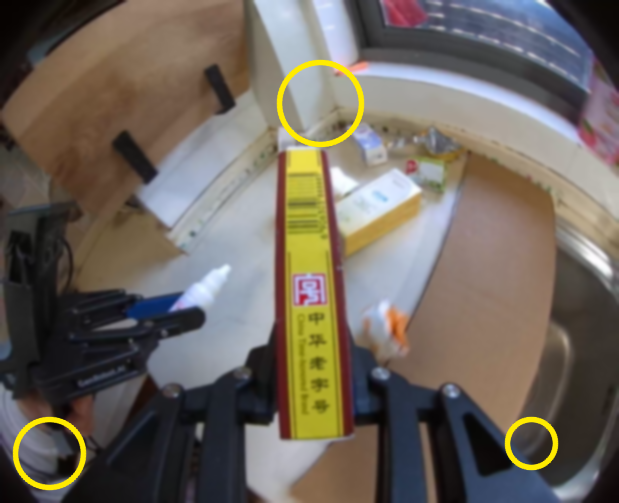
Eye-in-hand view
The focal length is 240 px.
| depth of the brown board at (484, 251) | 8.7in |
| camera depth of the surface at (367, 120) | 14.6in |
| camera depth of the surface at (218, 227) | 14.3in |
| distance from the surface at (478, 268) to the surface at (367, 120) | 12.8in |
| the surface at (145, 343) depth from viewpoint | 4.7in |
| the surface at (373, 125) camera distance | 14.7in |
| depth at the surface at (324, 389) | 2.7in |
